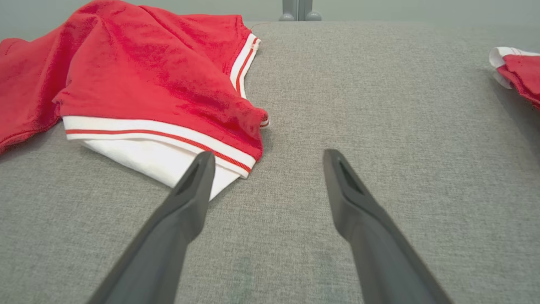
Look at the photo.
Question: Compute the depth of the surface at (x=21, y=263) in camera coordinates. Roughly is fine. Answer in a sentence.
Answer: The surface at (x=21, y=263) sits about 163 millimetres away.

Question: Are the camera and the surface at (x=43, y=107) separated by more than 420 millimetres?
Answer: No.

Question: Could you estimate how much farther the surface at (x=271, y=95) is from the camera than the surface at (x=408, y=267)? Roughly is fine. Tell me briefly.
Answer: About 177 millimetres further away.

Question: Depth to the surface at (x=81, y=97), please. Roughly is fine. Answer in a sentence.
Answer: I'd say 201 millimetres.

